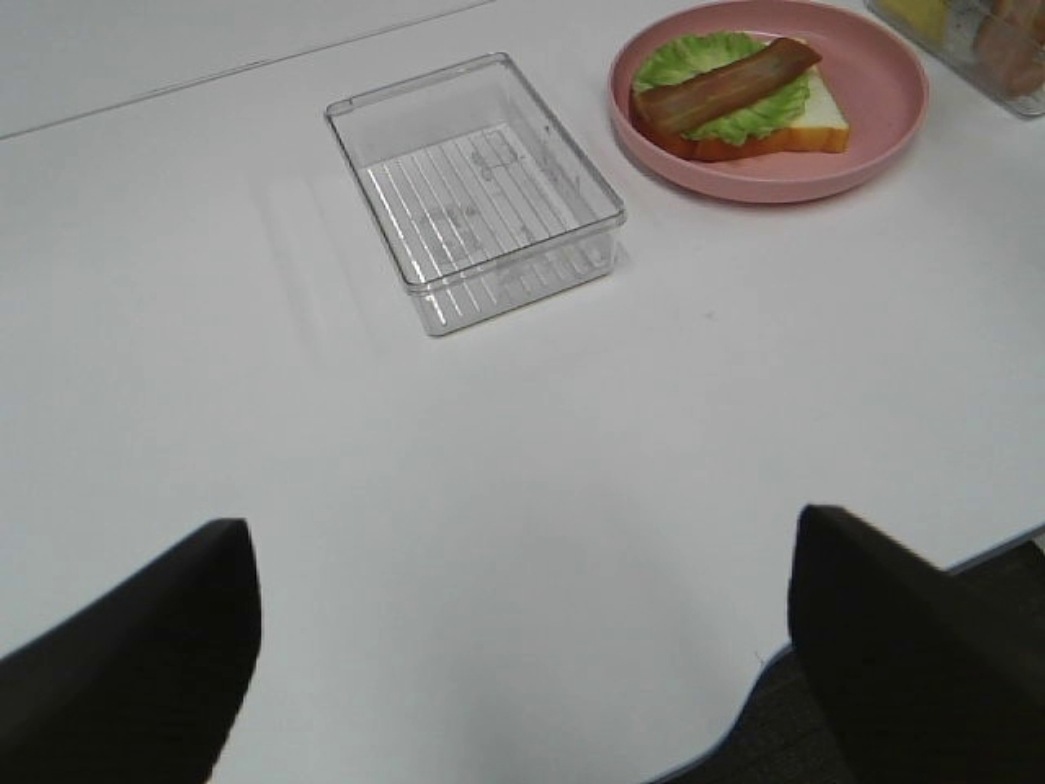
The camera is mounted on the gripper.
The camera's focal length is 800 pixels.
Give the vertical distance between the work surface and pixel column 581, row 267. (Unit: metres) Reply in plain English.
Its height is 0.018 meters.
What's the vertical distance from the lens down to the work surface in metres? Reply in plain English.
It's 0.355 meters up.
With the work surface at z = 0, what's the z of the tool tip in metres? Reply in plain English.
The drop is 0.241 meters.
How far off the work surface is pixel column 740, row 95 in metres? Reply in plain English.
Its height is 0.032 meters.
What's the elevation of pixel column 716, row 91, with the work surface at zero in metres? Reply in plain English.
Its height is 0.034 meters.
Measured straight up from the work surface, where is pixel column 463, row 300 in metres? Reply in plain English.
Its height is 0.023 meters.
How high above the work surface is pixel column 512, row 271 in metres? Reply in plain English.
It's 0.031 meters up.
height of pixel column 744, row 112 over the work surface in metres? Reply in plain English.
It's 0.027 meters up.
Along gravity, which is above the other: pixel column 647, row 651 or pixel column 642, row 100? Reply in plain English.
Pixel column 642, row 100 is higher.
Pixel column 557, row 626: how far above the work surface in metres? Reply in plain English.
It's 0.000 meters up.
